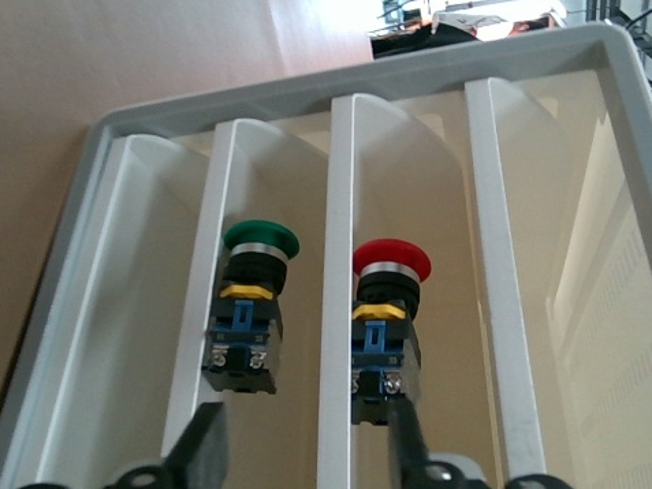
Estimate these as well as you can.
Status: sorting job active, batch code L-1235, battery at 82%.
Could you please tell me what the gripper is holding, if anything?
The gripper doesn't appear to be holding anything.
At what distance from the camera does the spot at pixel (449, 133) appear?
Approx. 29.0 centimeters
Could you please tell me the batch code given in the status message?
The batch code is L-1235.
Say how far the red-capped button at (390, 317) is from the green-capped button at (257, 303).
Approx. 6.0 centimeters
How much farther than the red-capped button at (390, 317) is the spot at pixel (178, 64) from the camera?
Approx. 18.6 centimeters
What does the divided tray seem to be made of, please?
The tray seems to be made of plastic.
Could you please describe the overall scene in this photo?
A light-coloured tray with a grey rim is divided into long compartments by upright partitions. One compartment holds a push button with a green cap, and the next holds one with a red cap. Dark gripper fingers reach in from the bottom edge, and a brown surface lies beyond the tray.
